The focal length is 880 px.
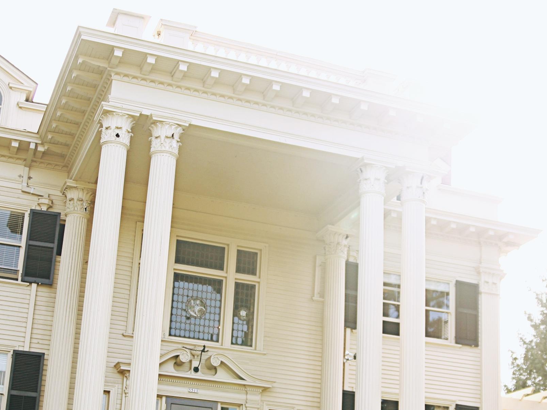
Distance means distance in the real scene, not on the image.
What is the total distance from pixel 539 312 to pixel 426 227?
82.5 feet

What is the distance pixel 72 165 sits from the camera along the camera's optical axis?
19102 millimetres

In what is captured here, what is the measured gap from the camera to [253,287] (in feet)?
65.6

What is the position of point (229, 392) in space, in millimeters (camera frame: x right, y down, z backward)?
(-949, 4075, -18842)

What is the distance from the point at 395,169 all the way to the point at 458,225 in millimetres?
4225

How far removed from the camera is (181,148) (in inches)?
699

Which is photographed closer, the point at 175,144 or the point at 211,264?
the point at 175,144

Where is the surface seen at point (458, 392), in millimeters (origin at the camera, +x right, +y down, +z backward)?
(4444, 4495, -20652)

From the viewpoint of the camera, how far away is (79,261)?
60.6 ft

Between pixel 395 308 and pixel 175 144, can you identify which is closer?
pixel 175 144

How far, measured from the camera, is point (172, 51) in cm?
1610

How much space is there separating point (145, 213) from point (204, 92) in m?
2.64

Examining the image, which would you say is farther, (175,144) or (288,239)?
(288,239)

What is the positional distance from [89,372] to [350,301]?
7250mm

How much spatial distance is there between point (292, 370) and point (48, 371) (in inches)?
211

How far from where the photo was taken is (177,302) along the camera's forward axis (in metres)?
19.4

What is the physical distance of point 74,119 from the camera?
18.0m

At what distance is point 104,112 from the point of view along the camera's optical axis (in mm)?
16240

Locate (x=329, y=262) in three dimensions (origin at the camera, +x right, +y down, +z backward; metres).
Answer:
(1.31, 1.34, -20.35)

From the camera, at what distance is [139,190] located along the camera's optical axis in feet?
63.5

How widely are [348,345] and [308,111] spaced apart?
5.86 metres
